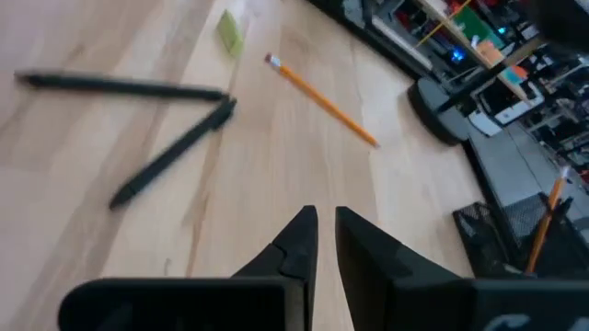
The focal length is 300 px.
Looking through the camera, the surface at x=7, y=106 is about 17.2 centimeters away.
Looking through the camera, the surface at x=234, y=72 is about 30.6 centimeters away.
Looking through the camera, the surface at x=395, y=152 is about 42.7 centimeters away.
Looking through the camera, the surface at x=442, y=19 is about 200.1 centimeters away.
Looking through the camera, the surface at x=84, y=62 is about 21.3 centimeters away.
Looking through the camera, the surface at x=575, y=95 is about 372.1 centimeters away.
